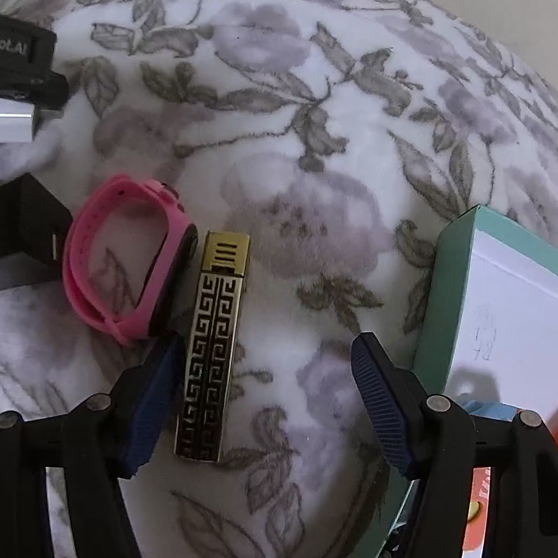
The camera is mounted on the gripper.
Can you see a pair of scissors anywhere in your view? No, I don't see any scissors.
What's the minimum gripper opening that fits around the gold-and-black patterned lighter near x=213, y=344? Probably around 1.6 cm.
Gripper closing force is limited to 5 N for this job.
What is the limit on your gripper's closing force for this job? My closing force is limited to 5 N.
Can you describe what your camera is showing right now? My gripper is over a pale floral fabric holding a pink wristband, a slim patterned metallic object and some black items on the left, with an open green-edged box on the right.
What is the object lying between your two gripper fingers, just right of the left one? It looks like a slim lighter with a gold top and a key-like pattern along its dark body.
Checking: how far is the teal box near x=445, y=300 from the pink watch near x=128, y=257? About 12.9 cm, straight-line.
